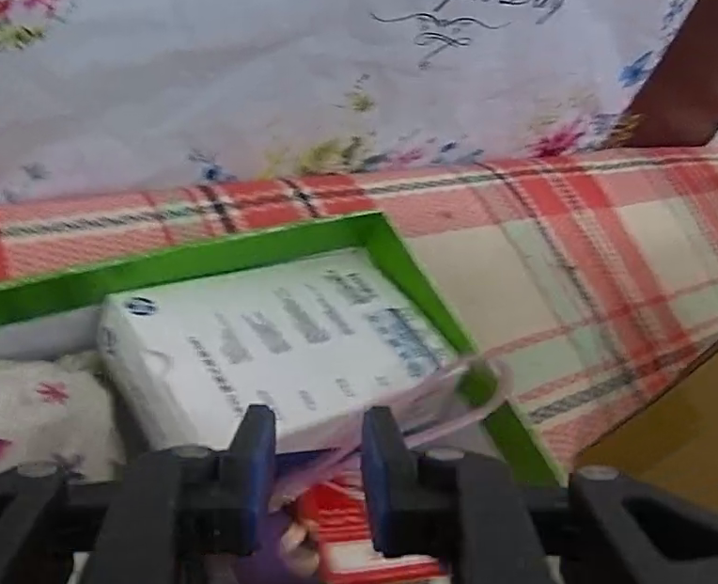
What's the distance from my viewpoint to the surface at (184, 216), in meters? 0.343
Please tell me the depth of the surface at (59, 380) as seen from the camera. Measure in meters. 0.198
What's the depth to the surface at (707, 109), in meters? 0.597
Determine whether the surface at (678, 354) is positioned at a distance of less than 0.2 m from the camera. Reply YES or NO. NO
